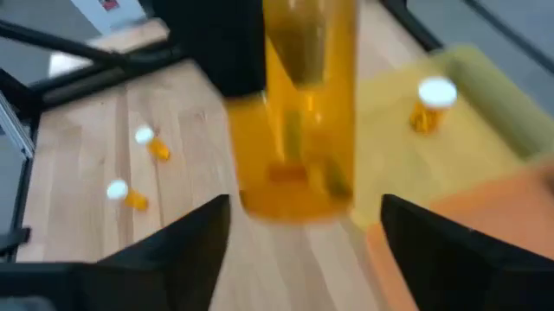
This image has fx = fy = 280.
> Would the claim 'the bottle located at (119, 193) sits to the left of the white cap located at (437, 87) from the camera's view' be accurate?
yes
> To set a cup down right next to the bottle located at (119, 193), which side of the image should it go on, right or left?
left
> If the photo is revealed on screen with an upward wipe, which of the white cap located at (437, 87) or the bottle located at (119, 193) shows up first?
the bottle
